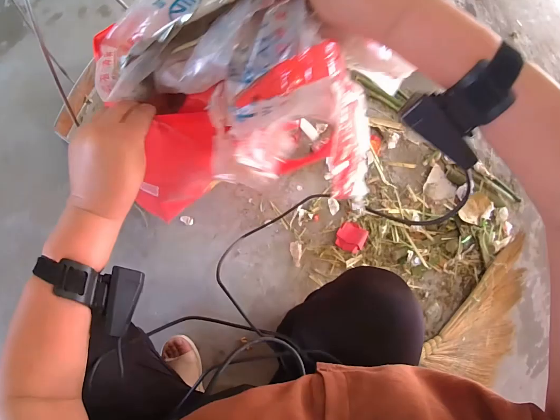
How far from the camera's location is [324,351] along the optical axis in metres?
0.365

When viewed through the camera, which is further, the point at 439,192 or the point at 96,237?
the point at 439,192

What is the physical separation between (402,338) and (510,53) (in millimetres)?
334

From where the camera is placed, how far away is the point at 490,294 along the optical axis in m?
0.832

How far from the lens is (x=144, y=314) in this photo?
673 mm

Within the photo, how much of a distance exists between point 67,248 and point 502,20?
166.8 centimetres

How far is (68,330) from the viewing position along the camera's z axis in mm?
223

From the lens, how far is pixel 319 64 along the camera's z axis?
0.245 meters

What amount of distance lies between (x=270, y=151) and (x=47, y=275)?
11.21 inches

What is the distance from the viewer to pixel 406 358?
378 millimetres

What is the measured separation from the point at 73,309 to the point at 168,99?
0.287m

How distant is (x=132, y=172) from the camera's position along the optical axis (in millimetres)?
283

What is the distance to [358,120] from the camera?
27.5 cm

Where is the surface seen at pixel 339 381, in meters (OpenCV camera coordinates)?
(0.051, 0.143, 0.243)

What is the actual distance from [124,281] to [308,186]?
557mm

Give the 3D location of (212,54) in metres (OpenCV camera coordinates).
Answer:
(-0.056, -0.130, 0.247)

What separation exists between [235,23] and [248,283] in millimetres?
605

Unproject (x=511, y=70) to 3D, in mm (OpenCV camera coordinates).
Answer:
(159, -92, 165)

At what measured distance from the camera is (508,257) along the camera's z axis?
84.7 cm
